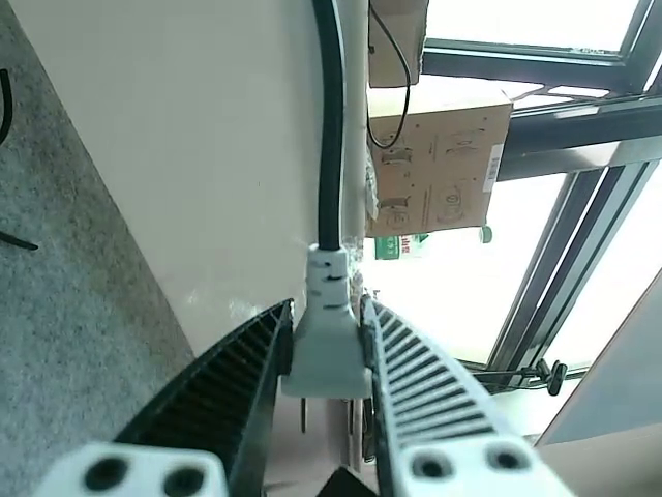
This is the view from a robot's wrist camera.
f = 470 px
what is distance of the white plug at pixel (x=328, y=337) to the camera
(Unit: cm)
12.5 cm.
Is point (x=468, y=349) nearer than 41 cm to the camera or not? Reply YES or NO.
NO.
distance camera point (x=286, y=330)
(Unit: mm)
122 mm.
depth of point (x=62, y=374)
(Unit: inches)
13.8 in.
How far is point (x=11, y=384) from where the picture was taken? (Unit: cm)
29.0 cm.
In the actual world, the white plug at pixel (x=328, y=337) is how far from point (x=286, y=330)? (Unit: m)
0.012 m.
